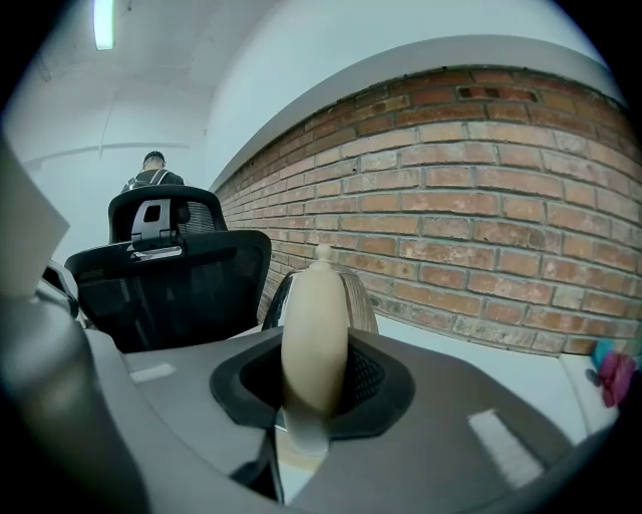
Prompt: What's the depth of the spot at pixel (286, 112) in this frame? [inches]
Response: 17.1

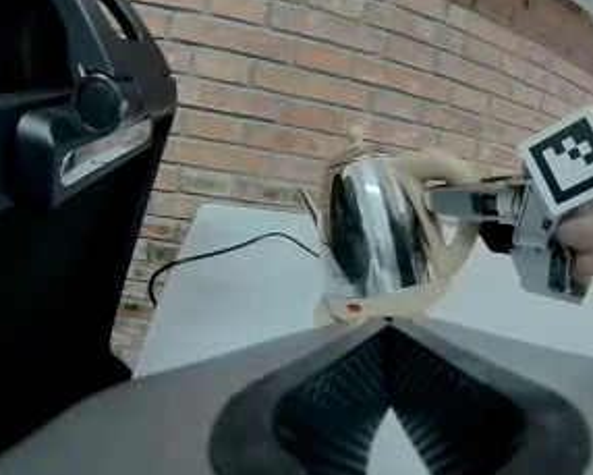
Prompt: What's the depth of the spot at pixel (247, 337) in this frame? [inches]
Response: 15.3

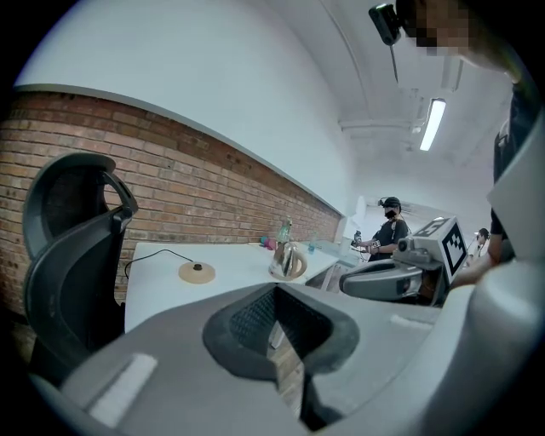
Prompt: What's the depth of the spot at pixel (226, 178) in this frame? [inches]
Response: 33.3

